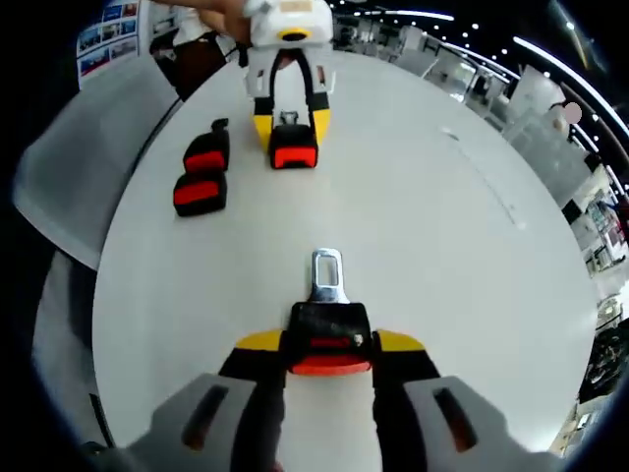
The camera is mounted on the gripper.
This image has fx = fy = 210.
point (184,184) vs point (435,105) farther:
Point (435,105)
camera range gap point (272,152) over point (164,264):
0.061 m
nearer to lens (point (273,279) / point (349,400)):
Point (349,400)
distance camera to point (244,308):
0.137 m
point (273,279) / point (349,400) distance:
0.106 m
point (244,308) distance from point (164,264):
0.087 m
